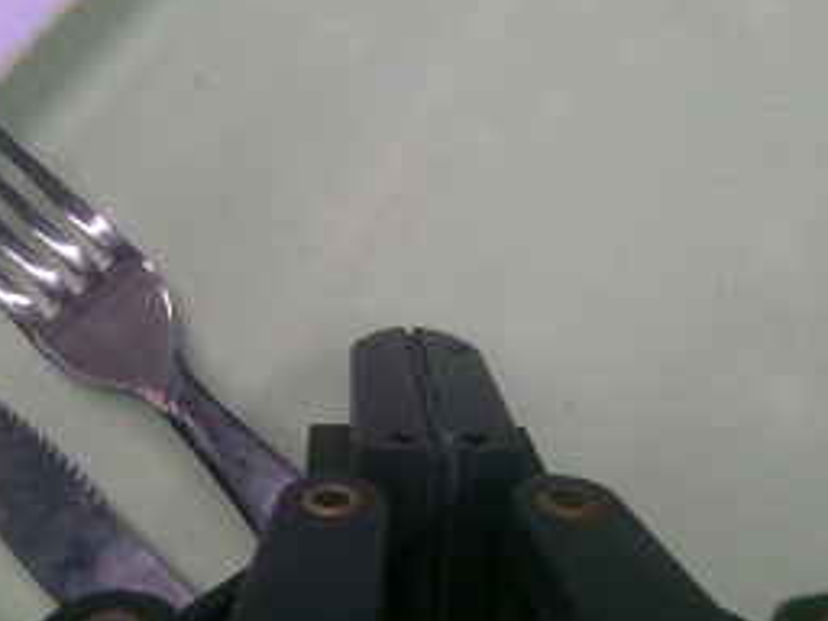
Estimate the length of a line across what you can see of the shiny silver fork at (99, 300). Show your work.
Actual size ≈ 2.4 cm
Edges: (46, 354), (145, 255)
Size in the image = √((145 - 46)² + (354 - 255)²) = 140 px
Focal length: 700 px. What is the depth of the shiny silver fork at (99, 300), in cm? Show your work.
Distance from the camera = focal length · actual size / size in the image = 700 · 2.4 / 140 = 12.0 cm
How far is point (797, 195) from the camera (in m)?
0.121
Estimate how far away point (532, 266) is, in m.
0.121
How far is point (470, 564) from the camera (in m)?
0.077
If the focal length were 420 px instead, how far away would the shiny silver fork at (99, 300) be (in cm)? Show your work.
Distance from the camera = focal length · actual size / size in the image = 420 · 2.4 / 140 = 7.2 cm
